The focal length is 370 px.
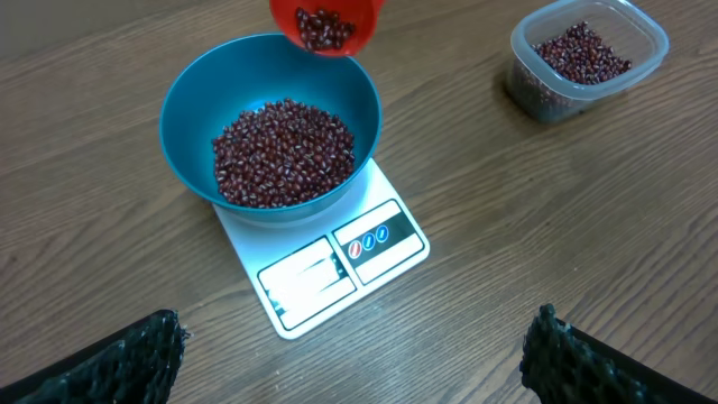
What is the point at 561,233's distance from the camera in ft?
1.18

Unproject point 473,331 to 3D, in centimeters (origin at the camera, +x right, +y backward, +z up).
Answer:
(9.8, -31.6, -11.2)

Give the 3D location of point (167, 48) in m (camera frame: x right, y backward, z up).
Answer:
(-0.233, -0.437, 0.186)

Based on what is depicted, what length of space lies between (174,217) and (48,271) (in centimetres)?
11.1

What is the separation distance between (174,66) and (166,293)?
268mm

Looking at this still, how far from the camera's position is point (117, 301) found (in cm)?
31.0

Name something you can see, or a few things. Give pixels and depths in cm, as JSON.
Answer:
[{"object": "bowl", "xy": [184, 112], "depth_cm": 29.2}, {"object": "scale", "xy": [336, 264], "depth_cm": 31.5}, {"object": "tub", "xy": [583, 56], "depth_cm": 42.6}]

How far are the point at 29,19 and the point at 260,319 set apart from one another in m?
0.47

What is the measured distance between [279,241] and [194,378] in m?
0.13

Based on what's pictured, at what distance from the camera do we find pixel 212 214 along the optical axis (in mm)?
349

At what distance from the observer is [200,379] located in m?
0.29

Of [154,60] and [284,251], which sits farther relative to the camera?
[154,60]

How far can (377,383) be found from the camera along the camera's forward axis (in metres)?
0.29

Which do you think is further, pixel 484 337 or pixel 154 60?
pixel 154 60

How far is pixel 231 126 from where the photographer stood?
0.34m

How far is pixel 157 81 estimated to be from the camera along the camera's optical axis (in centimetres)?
41.6

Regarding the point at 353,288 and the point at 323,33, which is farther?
the point at 353,288

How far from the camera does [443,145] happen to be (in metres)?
0.40
